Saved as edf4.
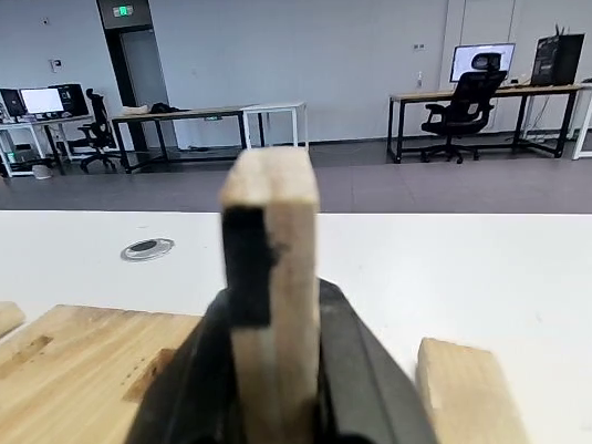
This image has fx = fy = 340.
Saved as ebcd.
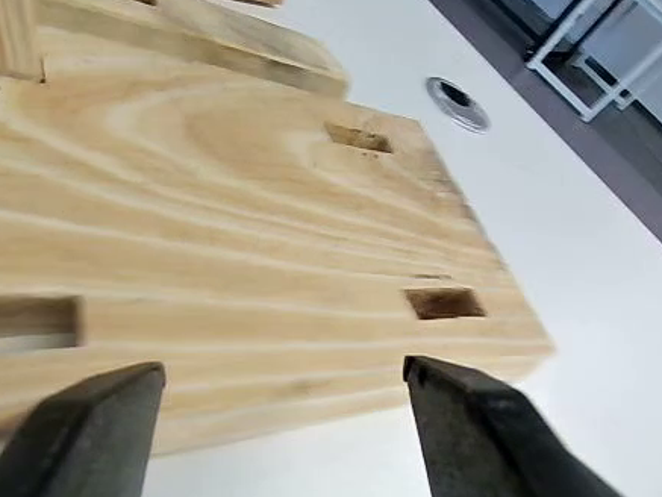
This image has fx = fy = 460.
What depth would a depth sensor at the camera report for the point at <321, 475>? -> ~5.3in
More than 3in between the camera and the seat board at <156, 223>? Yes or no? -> Yes
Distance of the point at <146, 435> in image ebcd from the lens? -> ~3.3in
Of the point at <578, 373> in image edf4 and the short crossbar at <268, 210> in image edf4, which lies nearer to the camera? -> The short crossbar at <268, 210> in image edf4
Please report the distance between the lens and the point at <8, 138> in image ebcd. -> ~5.0in
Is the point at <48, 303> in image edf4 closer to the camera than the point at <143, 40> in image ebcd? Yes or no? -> No
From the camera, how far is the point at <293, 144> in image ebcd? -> ~7.7in
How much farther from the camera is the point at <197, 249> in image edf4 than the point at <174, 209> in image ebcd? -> 7.6in
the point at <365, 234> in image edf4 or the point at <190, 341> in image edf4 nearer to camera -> The point at <190, 341> in image edf4
